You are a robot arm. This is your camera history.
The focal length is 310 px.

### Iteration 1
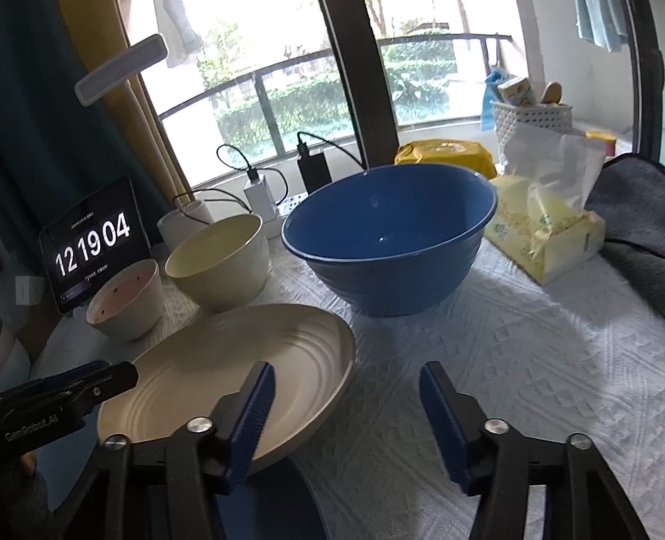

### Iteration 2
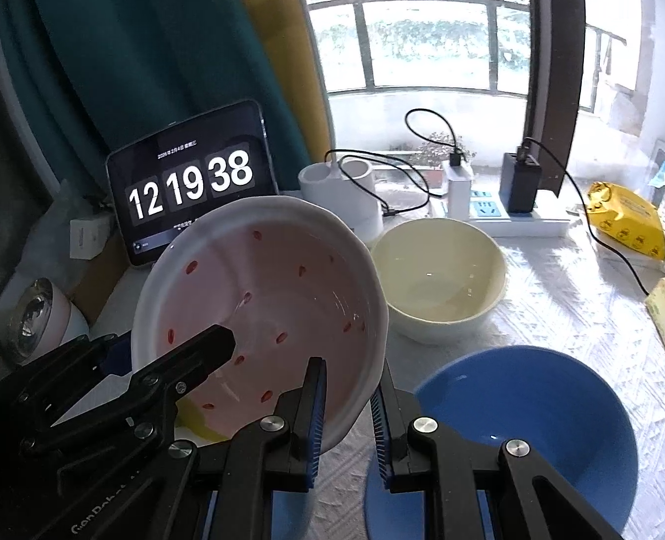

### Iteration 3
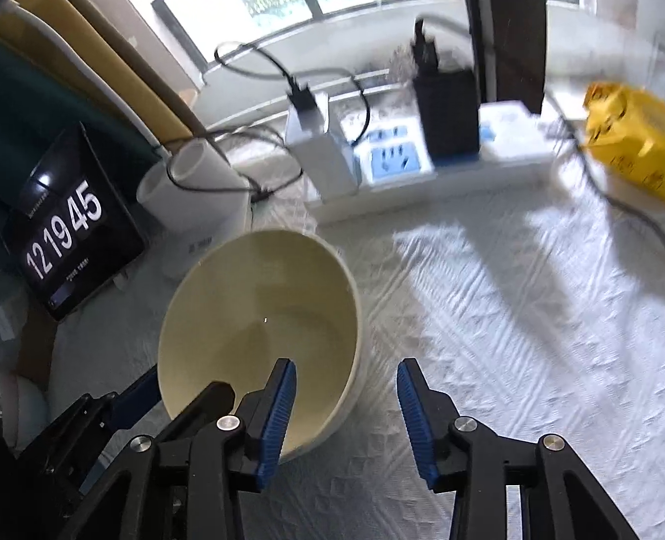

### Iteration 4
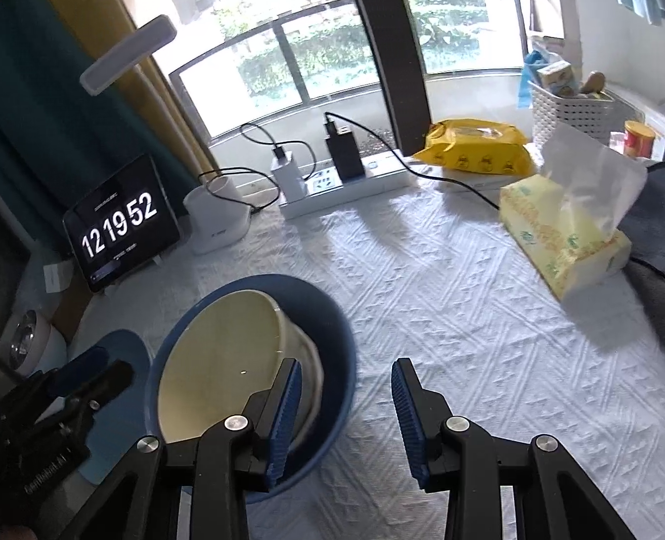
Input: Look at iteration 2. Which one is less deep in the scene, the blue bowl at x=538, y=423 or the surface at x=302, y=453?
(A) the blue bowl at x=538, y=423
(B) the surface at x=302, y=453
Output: (B) the surface at x=302, y=453
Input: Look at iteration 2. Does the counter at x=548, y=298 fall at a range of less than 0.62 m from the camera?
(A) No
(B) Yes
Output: (B) Yes
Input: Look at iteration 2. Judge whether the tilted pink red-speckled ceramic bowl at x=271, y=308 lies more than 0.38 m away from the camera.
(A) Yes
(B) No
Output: (B) No
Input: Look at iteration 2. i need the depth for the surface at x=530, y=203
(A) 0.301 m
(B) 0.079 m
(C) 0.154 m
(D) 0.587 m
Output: (A) 0.301 m
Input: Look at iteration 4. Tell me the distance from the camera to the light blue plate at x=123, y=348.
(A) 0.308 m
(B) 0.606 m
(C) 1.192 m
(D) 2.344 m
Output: (A) 0.308 m
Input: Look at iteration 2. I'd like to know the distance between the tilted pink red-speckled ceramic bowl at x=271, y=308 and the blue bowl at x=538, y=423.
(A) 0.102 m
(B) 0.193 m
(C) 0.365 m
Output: (B) 0.193 m
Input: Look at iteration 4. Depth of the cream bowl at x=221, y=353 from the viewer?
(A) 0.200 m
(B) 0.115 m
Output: (A) 0.200 m
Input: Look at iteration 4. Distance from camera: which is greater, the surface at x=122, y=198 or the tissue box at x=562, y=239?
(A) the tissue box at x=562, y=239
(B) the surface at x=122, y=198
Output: (B) the surface at x=122, y=198
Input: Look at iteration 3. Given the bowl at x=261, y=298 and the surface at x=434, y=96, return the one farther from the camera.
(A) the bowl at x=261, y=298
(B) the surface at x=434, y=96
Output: (A) the bowl at x=261, y=298
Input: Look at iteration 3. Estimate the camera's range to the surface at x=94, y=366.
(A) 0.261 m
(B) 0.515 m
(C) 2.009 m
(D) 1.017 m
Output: (A) 0.261 m
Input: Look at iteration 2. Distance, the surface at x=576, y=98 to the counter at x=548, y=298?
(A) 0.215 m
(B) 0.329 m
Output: (B) 0.329 m
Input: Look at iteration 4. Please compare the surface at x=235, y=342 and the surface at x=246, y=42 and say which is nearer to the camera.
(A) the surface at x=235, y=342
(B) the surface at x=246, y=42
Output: (A) the surface at x=235, y=342
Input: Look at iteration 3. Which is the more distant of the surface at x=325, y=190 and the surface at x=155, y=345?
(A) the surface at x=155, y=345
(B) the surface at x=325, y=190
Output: (A) the surface at x=155, y=345
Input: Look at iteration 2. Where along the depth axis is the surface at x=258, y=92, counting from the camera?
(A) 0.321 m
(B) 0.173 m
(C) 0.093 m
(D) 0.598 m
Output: (A) 0.321 m
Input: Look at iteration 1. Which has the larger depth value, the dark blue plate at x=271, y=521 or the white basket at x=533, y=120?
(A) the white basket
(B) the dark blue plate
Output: (A) the white basket
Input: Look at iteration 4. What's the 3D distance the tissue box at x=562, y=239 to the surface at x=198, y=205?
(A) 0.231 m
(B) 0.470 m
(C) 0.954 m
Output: (B) 0.470 m
